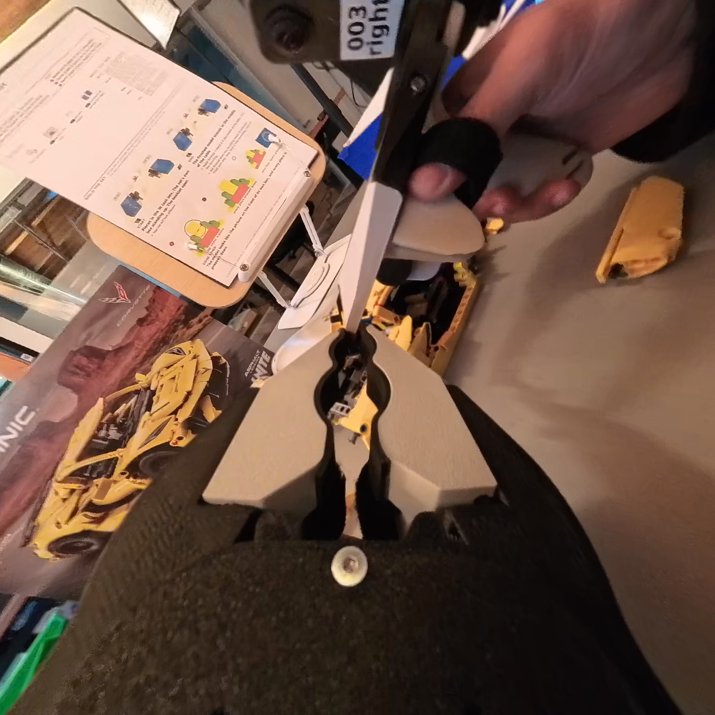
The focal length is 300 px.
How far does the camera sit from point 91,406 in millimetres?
378

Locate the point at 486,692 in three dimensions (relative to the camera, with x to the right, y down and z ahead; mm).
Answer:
(16, 42, 38)

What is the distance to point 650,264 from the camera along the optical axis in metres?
0.16

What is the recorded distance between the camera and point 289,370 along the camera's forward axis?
10.2cm

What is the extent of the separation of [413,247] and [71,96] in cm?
65.1

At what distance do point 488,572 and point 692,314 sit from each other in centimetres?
17.3

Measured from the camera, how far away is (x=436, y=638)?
4.2 cm

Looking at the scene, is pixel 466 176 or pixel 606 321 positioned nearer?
pixel 466 176

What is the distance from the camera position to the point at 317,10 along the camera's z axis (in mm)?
145

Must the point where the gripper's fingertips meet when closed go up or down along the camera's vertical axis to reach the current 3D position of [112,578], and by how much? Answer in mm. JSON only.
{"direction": "down", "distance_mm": 52}

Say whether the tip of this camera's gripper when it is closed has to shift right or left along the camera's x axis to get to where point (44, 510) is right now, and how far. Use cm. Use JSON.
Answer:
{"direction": "left", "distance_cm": 35.8}

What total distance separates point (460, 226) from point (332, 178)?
429.0 cm

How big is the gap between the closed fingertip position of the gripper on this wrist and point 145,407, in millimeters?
395

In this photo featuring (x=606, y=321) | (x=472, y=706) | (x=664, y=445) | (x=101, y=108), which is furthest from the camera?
(x=101, y=108)

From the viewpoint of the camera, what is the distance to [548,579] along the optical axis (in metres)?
0.05

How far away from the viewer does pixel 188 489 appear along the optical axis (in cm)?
6.5

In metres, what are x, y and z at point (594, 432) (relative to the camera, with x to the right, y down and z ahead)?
(0.115, 0.036, 0.145)

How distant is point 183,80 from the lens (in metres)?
0.48

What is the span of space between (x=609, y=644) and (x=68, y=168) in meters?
0.67

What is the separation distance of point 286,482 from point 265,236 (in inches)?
17.85

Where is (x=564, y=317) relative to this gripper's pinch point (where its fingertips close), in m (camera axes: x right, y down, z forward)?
(0.129, -0.010, 0.034)

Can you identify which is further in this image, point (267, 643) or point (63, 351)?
point (63, 351)

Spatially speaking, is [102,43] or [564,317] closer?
[564,317]

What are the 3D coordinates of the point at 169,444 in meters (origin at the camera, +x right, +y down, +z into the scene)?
(-0.263, 0.122, 0.419)

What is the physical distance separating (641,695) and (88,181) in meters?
0.65

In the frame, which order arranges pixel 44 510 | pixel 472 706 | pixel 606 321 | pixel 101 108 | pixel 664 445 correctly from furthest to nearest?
pixel 101 108
pixel 44 510
pixel 606 321
pixel 664 445
pixel 472 706

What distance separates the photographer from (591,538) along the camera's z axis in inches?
4.98
